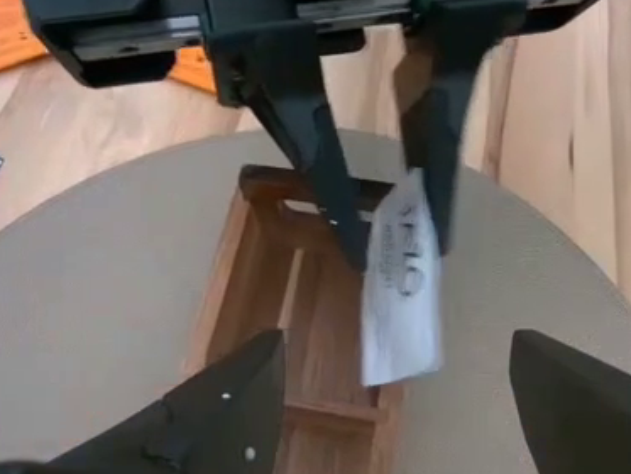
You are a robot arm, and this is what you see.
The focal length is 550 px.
depth of pixel x=156, y=241 = 281 millimeters
depth of pixel x=54, y=4 = 146 millimeters
depth of pixel x=298, y=344 = 239 millimeters
depth of pixel x=367, y=356 = 186 millimeters
depth of pixel x=303, y=300 = 249 millimeters
depth of pixel x=586, y=154 = 291 millimeters
